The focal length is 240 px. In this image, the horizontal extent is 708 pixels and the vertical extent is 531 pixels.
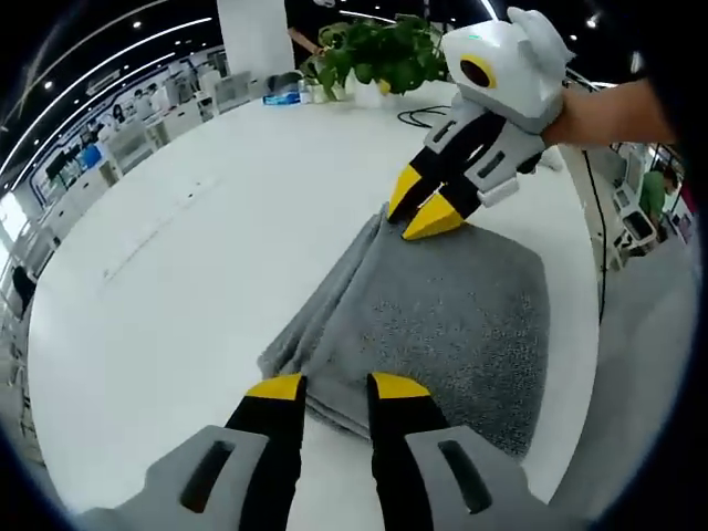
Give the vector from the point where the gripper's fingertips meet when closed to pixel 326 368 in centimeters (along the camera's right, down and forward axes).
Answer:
(-1.0, 0.9, 0.9)

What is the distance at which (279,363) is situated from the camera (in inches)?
5.66

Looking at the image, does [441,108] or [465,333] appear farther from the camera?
[441,108]

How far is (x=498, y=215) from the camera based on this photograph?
25.0cm

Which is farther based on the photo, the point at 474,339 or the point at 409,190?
the point at 409,190

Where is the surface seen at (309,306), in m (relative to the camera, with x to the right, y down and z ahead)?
(-0.027, 0.027, 0.167)

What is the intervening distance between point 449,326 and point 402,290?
42 millimetres

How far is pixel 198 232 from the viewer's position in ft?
0.83

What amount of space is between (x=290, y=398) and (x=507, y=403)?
0.13 meters

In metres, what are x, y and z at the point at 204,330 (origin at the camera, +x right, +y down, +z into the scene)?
(-0.126, 0.053, 0.176)

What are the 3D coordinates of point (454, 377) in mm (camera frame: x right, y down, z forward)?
(65, 65, 121)

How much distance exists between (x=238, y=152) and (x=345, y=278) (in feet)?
1.31

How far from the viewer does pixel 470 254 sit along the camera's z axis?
17.5cm

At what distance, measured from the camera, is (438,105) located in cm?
57.7

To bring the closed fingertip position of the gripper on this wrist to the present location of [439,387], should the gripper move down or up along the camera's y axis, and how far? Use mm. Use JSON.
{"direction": "down", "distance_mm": 19}

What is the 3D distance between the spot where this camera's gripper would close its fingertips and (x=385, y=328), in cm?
3.7

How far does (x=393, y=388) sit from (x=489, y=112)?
0.21 m

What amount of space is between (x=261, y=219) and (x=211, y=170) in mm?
226

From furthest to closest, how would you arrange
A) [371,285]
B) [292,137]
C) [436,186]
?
1. [292,137]
2. [436,186]
3. [371,285]

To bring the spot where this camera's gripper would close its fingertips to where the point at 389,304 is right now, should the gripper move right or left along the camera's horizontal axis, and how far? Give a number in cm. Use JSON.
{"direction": "right", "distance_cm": 3.2}

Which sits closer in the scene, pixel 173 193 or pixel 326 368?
pixel 326 368

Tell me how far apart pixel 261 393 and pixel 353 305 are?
89 mm

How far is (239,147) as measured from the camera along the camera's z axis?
1.359 ft

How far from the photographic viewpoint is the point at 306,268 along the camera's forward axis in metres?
0.21

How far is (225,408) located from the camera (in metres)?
0.14

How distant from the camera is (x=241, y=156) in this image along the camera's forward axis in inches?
14.96

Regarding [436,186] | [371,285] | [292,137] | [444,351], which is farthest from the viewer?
[292,137]
